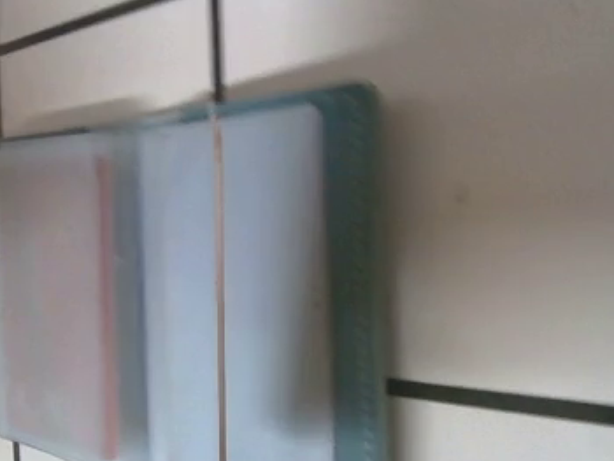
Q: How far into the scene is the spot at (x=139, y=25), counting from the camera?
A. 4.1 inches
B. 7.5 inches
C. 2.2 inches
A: B
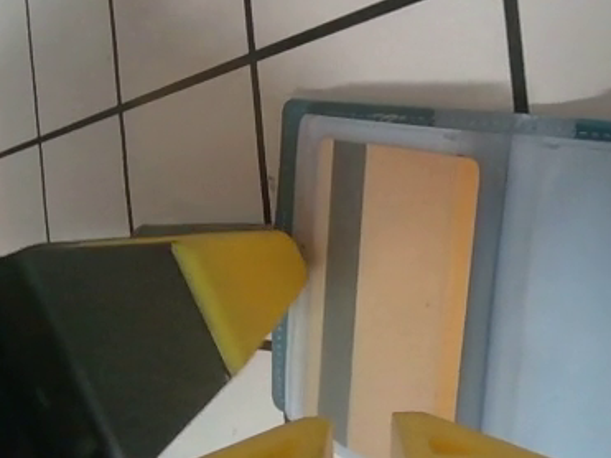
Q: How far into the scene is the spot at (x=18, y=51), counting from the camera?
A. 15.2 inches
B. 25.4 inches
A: A
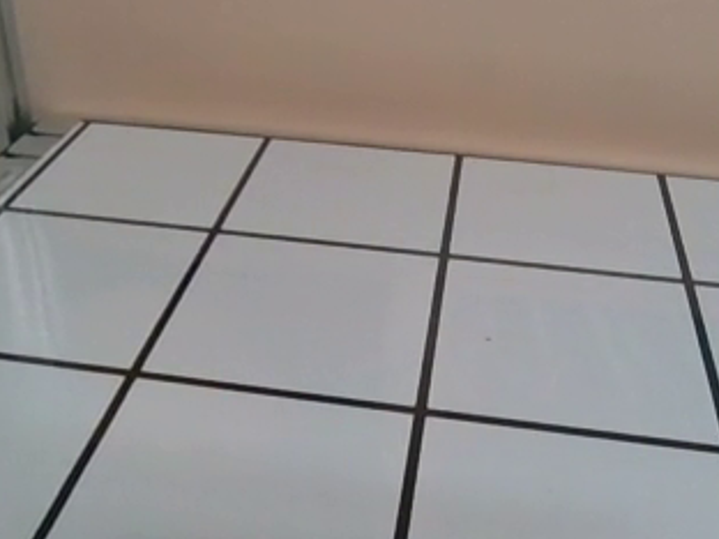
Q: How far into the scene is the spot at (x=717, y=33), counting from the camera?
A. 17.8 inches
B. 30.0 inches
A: A
